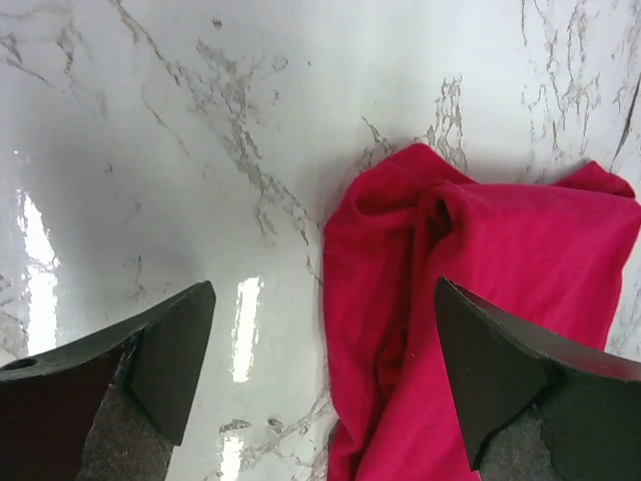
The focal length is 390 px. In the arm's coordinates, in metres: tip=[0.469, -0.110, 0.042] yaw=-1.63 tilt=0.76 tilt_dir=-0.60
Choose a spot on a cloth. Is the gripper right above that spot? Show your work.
Cloth: at (542, 251)
Going straight down, the gripper lands at: (293, 269)
Offset right in the image: about 0.119 m
Offset up in the image: about 0.002 m
Image right, in the arm's axes = (cos(yaw), sin(yaw)) = (cos(-1.63), sin(-1.63)) = (-0.059, -0.998)
Image up, in the arm's axes = (-sin(yaw), cos(yaw)) = (0.998, -0.059)
Move = offset right * image right + offset up * image up = 0.119 * (-0.059, -0.998) + 0.002 * (0.998, -0.059) = (-0.005, -0.119) m
Goal = tip + move = (0.469, -0.110) + (-0.005, -0.119) = (0.464, -0.229) m
Distance to move = sqrt((-0.005)^2 + (-0.119)^2) = 0.119 m
Lined up (within 0.02 m)? 0.119 >= 0.02, so no
